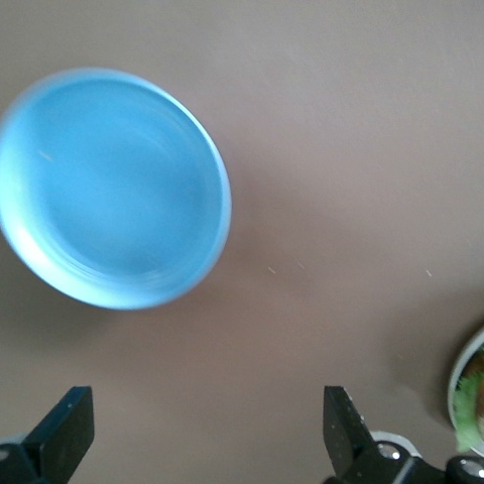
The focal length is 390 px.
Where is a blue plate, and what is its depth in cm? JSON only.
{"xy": [110, 188], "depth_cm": 34.3}
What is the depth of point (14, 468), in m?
0.10
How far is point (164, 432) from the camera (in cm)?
43.9
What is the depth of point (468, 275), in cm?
36.8
